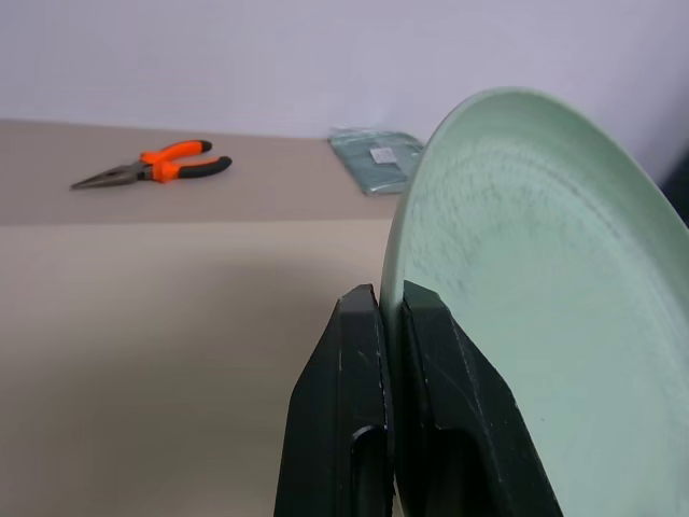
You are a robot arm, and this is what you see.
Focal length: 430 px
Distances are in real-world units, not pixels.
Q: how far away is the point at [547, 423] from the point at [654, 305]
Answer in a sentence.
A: The segment joining the point at [654, 305] and the point at [547, 423] has a length of 11.1 centimeters.
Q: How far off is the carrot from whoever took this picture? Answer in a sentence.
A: This image doesn't seem to have a carrot in it.
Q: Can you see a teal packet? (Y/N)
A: Y
